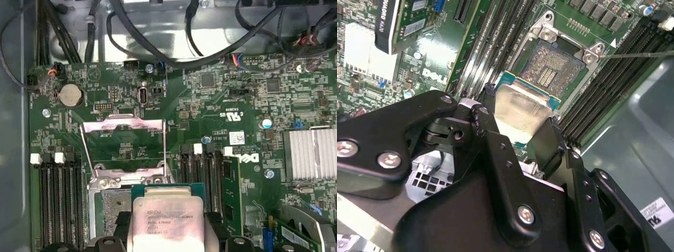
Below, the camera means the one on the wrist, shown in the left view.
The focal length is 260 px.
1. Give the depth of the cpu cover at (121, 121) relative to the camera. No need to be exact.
23 cm
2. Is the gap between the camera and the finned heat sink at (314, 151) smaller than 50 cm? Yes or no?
yes
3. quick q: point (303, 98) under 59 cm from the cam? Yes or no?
yes
